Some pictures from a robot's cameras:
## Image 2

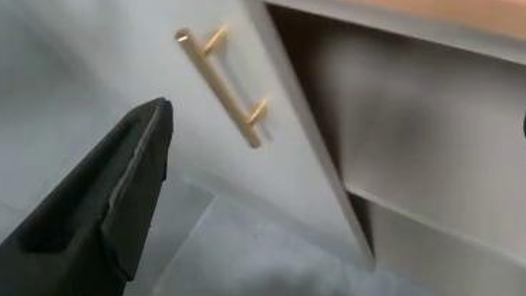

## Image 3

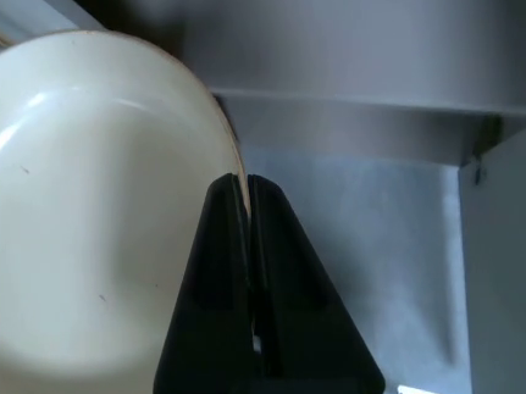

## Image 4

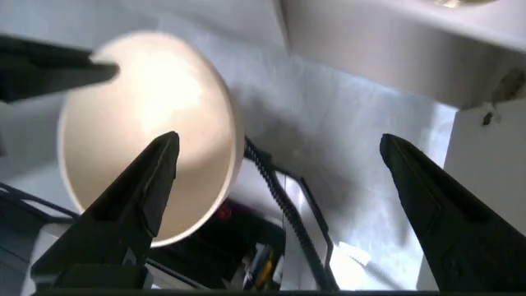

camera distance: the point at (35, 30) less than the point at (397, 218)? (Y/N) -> Y
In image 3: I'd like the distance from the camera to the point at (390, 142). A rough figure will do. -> 0.71 m, roughly.
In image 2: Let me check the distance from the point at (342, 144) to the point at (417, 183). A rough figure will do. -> My estimate is 0.11 m.
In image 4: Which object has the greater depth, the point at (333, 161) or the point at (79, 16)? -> It would be the point at (333, 161).
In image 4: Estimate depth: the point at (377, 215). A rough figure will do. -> The point at (377, 215) sits about 0.69 m away.
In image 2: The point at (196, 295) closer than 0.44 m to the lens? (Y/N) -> N
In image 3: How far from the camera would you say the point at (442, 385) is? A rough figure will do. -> It's roughly 0.76 m from the lens.
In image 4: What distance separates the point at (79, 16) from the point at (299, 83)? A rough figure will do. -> About 0.52 m.
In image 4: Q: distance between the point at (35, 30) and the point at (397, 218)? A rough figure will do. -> roughly 0.87 m
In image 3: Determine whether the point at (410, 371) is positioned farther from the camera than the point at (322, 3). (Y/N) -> Y
